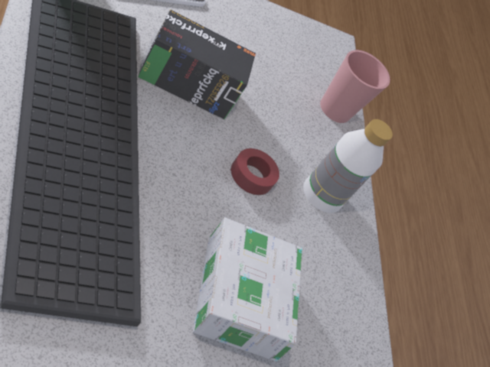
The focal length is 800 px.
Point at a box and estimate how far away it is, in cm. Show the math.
Pixel: (197, 65)
Edges: (153, 42), (244, 88)
Apparent size = √((244 - 153)² + (88 - 42)²) = 102 px
Actual size ≈ 12.0 cm
Depth = focal length · actual size / apparent size = 800 · 12.0 / 102 = 94.1 cm
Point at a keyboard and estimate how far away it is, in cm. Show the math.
Pixel: (76, 169)
Edges: (16, 154), (137, 166)
Apparent size = √((137 - 16)² + (166 - 154)²) = 122 px
Actual size ≈ 13.0 cm
Depth = focal length · actual size / apparent size = 800 · 13.0 / 122 = 85.2 cm
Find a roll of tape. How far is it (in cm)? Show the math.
Pixel: (250, 179)
Edges: (235, 158), (273, 185)
Apparent size = √((273 - 235)² + (185 - 158)²) = 47 px
Actual size ≈ 5.5 cm
Depth = focal length · actual size / apparent size = 800 · 5.5 / 47 = 93.6 cm
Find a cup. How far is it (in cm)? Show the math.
Pixel: (353, 89)
Edges: (324, 112), (376, 60)
Apparent size = √((376 - 324)² + (112 - 60)²) = 74 px
Actual size ≈ 10.0 cm
Depth = focal length · actual size / apparent size = 800 · 10.0 / 74 = 108.1 cm
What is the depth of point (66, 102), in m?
0.877
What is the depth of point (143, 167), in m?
0.891
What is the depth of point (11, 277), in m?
0.722
